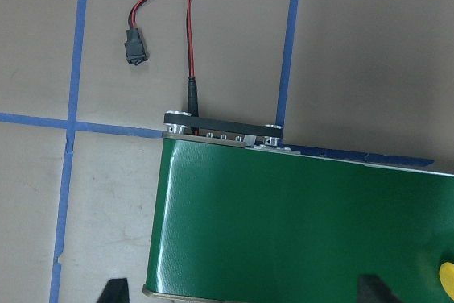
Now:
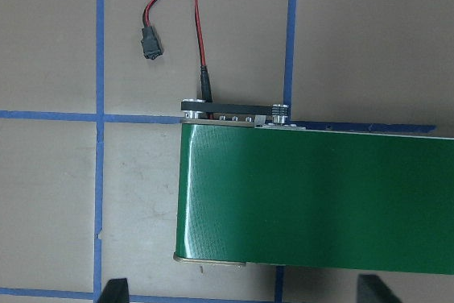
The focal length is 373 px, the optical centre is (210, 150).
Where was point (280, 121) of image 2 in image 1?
[272, 143]
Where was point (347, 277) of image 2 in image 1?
out of view
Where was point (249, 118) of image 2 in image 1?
[239, 138]
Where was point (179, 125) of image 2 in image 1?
[160, 139]
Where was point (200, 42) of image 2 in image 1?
[189, 50]
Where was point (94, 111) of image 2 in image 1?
[65, 117]
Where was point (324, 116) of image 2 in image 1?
[319, 141]
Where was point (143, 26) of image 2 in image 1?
[128, 28]
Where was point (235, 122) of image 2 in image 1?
[223, 140]
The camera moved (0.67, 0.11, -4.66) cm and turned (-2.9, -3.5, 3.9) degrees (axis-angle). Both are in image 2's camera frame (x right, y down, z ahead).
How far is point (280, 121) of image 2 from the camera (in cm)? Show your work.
In image 1: (272, 143)
Lens distortion: small
Without the rotation = (272, 143) rotated by (2.9, 3.5, -3.9) degrees = (295, 119)
Disparity in x = 295 - 280 = 15 px
Pixels from centre = 295 - 210 = 85 px
Depth = (focal length * move right - pixels from centre * move ahead) / disparity = (373 * 0.67 - 85 * (-4.66)) / 15 = (249.91 - (-396.1)) / 15 = 646.01 / 15 = 43.1 cm
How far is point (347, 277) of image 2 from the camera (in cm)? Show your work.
In image 1: out of view, so can't triangulate
Depth ~ 48.6 cm
